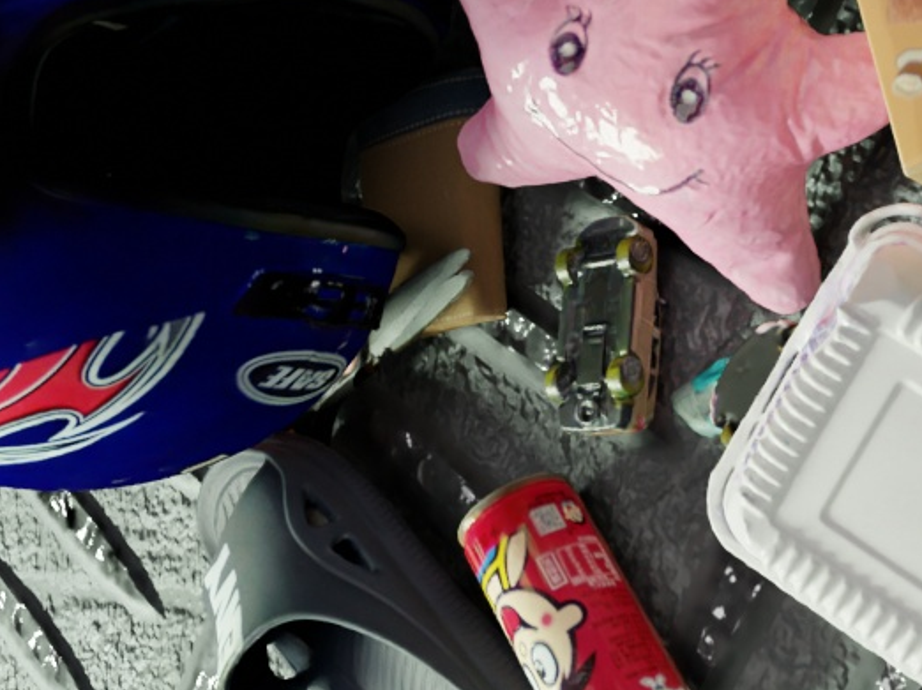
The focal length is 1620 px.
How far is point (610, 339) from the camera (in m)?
0.645
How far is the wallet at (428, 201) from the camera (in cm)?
74.2
